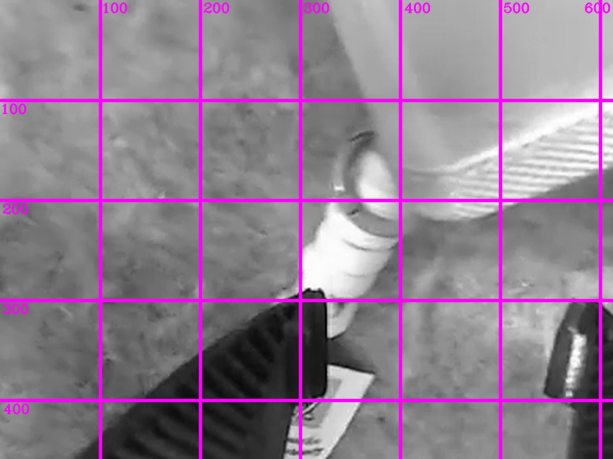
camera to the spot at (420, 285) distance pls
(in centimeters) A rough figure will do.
16 cm.
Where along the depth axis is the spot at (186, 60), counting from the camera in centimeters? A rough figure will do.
14 cm.
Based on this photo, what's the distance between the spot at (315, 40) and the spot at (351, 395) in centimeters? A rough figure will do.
8 cm.
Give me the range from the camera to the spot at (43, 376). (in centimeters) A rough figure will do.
18 cm.
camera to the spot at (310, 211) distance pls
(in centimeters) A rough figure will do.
15 cm.
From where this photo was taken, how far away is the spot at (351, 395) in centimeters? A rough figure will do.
17 cm.
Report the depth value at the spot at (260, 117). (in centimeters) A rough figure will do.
15 cm.
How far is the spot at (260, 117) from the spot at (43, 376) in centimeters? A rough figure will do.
9 cm.
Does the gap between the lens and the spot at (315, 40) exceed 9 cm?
Yep.
